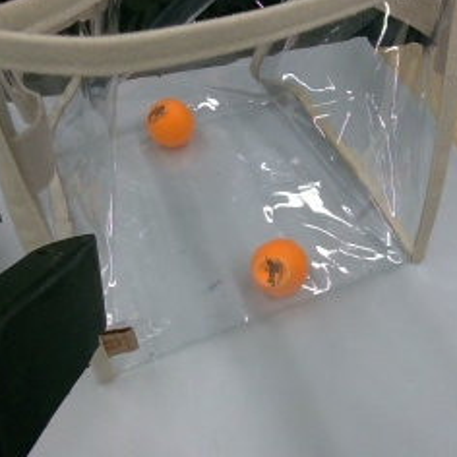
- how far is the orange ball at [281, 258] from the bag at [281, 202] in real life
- 3.3 inches.
